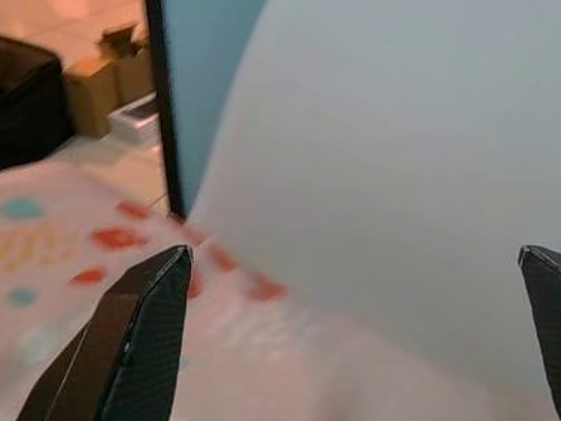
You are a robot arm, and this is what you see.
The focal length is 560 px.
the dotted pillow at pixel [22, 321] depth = 243 mm.
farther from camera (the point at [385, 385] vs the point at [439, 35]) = The point at [439, 35].
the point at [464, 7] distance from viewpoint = 294 mm.
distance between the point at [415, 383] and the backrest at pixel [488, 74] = 164 mm.
